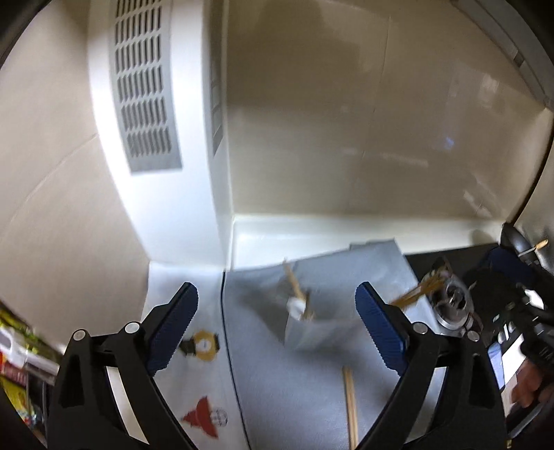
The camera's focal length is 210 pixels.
Of the point at (349, 359) and the point at (348, 391), the one in front from the camera's view is the point at (348, 391).
The picture puts the point at (140, 242) at a depth of 305 millimetres.
The picture puts the point at (401, 300) at a depth of 223 millimetres.
The 3D distance between the point at (349, 359) and the point at (401, 300) comes to 168 millimetres.
The estimated depth of the point at (111, 232) from the camera is 225 millimetres.
Relative to the camera, the point at (256, 164) sits at a depth of 397 millimetres.
The segment joining the point at (111, 232) and the point at (140, 242) has a length of 83 millimetres.
The point at (320, 255) is at a depth of 473 millimetres.
